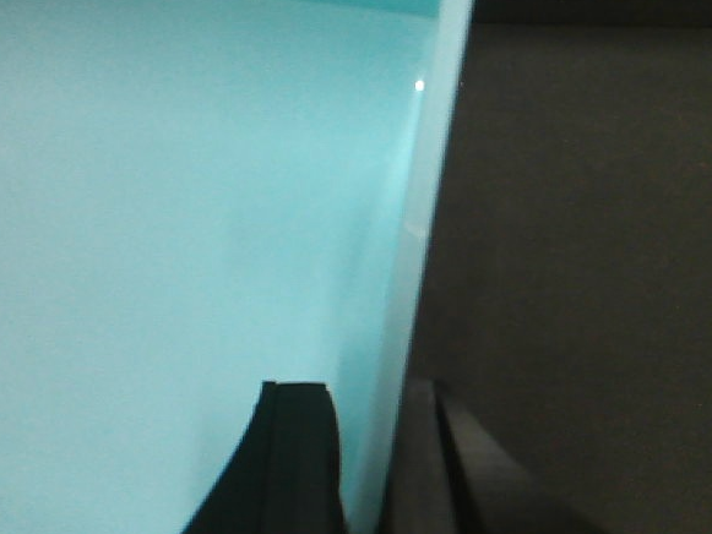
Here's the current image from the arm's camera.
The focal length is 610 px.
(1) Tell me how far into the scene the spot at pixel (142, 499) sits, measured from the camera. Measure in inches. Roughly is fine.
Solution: approx. 8in
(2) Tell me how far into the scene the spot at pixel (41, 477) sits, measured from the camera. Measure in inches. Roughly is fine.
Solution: approx. 8in
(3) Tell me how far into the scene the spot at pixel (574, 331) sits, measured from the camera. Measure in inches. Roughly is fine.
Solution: approx. 20in
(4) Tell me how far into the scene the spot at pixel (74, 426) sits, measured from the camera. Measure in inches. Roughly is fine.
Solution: approx. 8in
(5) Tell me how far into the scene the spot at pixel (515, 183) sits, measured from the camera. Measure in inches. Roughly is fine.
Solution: approx. 24in
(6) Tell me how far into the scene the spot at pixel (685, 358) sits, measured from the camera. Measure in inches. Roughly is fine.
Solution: approx. 19in
